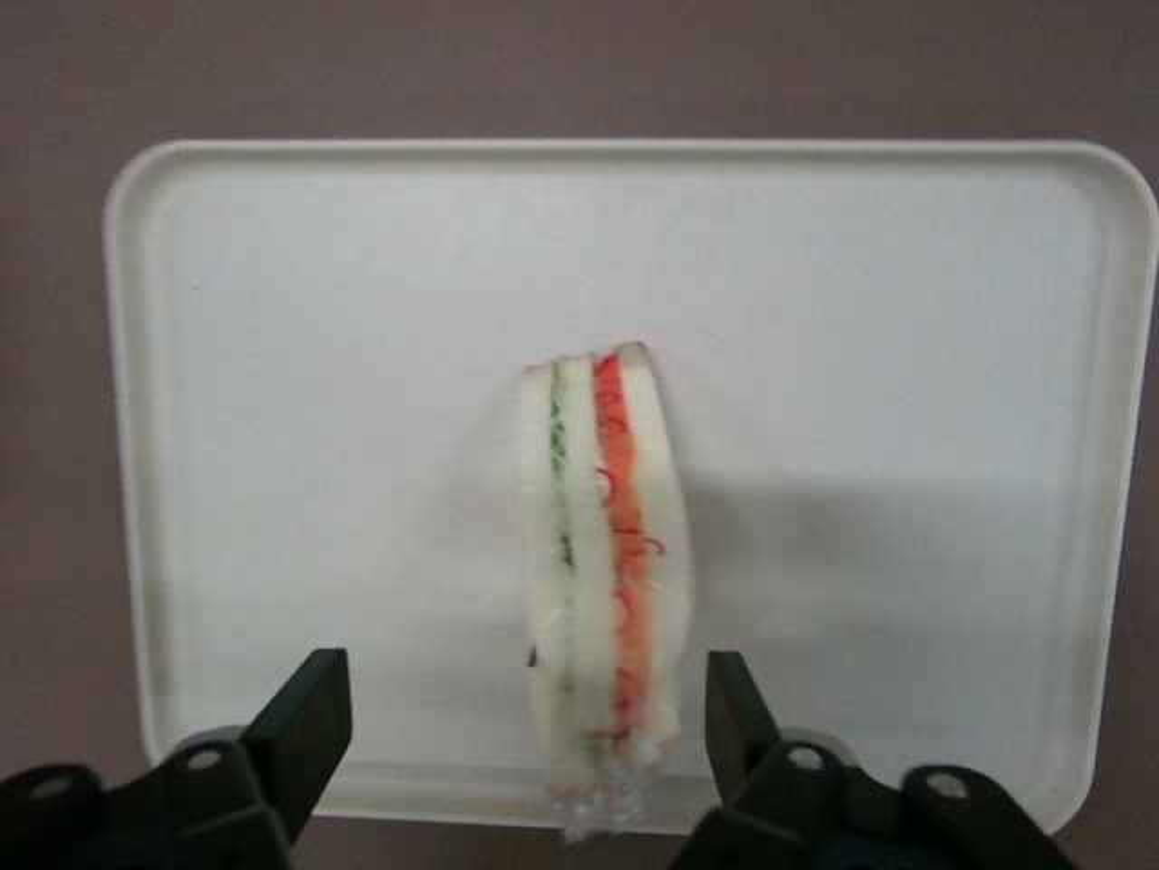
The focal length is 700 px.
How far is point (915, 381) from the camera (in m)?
0.261
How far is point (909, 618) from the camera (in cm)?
27.2
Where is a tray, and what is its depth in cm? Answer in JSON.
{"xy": [274, 363], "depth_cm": 27.2}
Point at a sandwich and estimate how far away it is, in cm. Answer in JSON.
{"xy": [605, 582], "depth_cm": 20.5}
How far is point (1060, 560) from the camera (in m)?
0.266
